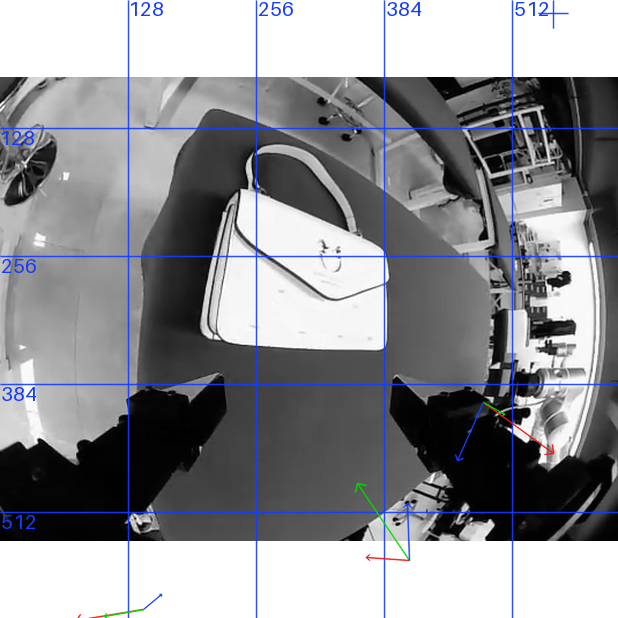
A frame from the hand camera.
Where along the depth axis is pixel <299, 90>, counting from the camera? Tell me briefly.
I'd estimate 123.5 centimeters.
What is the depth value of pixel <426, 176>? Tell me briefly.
It's 223.4 centimeters away.
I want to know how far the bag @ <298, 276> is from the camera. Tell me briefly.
Looks like 20.7 centimeters.
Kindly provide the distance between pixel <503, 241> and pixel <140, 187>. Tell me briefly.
It comes to 229.6 centimeters.
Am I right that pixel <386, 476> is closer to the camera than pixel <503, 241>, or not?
Yes
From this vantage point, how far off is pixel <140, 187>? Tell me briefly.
I'd estimate 75.3 centimeters.
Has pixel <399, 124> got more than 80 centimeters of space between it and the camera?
Yes
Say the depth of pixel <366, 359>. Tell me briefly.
Estimated at 35.4 centimeters.
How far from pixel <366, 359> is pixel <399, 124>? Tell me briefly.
Roughly 263.4 centimeters in a straight line.
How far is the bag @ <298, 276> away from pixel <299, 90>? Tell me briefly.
About 185.6 centimeters apart.
